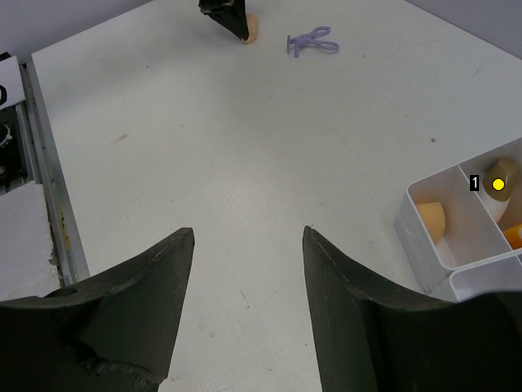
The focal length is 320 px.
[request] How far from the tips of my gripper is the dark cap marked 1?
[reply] 26.1 centimeters
